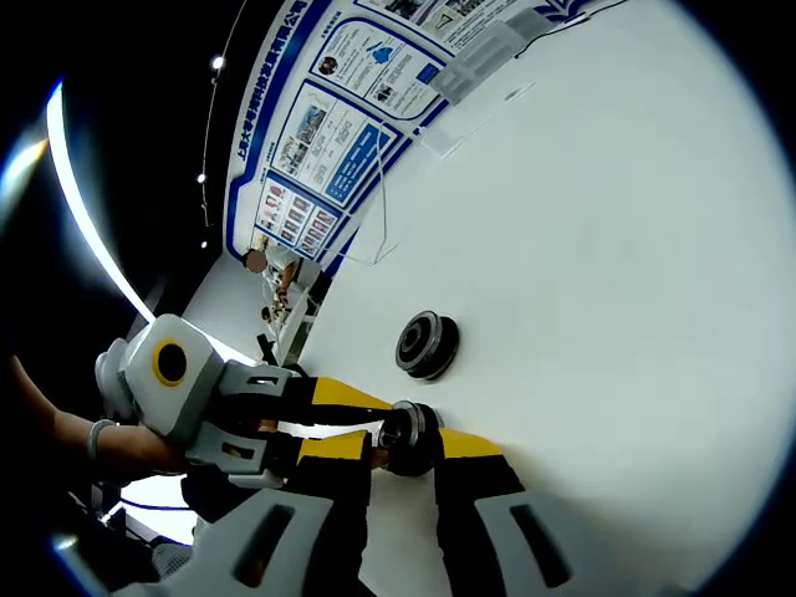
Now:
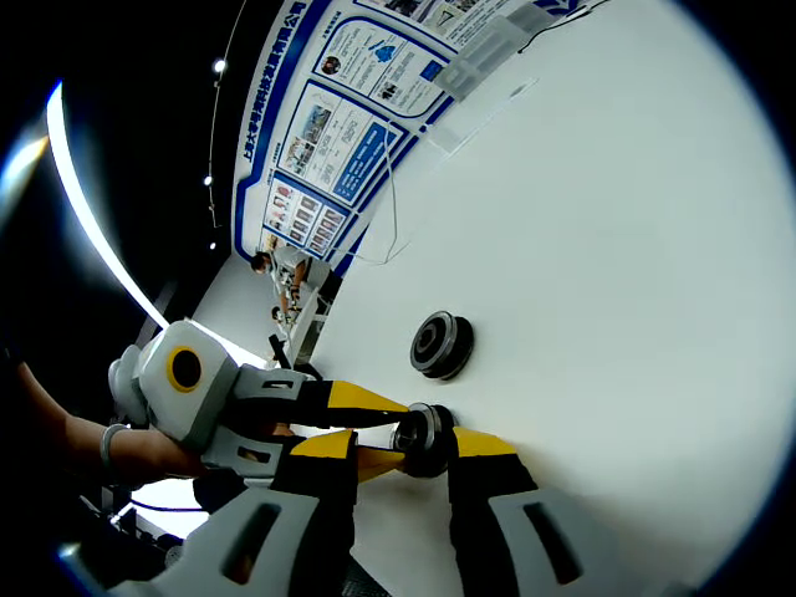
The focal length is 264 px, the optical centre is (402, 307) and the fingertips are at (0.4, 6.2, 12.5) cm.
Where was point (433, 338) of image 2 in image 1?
[418, 338]
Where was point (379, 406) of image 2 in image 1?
[364, 403]
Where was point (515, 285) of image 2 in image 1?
[502, 285]
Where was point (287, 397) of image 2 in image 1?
[272, 393]
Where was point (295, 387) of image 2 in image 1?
[280, 383]
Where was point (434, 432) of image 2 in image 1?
[418, 430]
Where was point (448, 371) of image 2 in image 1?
[433, 370]
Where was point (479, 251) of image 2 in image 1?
[467, 252]
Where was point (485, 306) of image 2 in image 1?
[471, 306]
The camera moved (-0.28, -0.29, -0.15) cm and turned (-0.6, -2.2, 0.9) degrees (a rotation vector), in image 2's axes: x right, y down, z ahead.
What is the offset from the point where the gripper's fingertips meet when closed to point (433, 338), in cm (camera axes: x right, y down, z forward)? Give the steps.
Same point in image 1: (418, 338)
Lens distortion: small
With the camera's turn undone = (418, 338) rotated by (0.6, 2.2, -0.9) degrees = (429, 335)
Disparity in x = 429 − 433 = -4 px, too small to triangulate
Depth ≈ 15.6 cm
Right of the camera = (x − centre x) × depth ÷ focal length = (433 − 402) × 15.6 ÷ 264 = 1.8 cm
Down from the camera = (y − centre y) × depth ÷ focal length = (338 − 307) × 15.6 ÷ 264 = 1.8 cm
Offset = (right, down, depth) − fingertips = (1.8, 1.8, 15.6) − (0.4, 6.2, 12.5) = (1.4, -4.4, 3.1) cm
Between the fingers? no
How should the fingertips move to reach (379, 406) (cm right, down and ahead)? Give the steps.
Same point in image 1: (364, 403)
Lens distortion: small
With the camera's turn undone = (364, 403) rotated by (0.6, 2.2, -0.9) degrees = (376, 400)
Disparity in y = 400 − 406 = -6 px, too small to triangulate
Depth ≈ 13.8 cm
Right of the camera ≈ -1.3 cm
Down from the camera ≈ 5.4 cm
Offset = (right, down, depth) − fingertips = (-1.3, 5.4, 13.8) − (0.4, 6.2, 12.5) = (-1.7, -0.8, 1.3) cm
Between the fingers? maybe
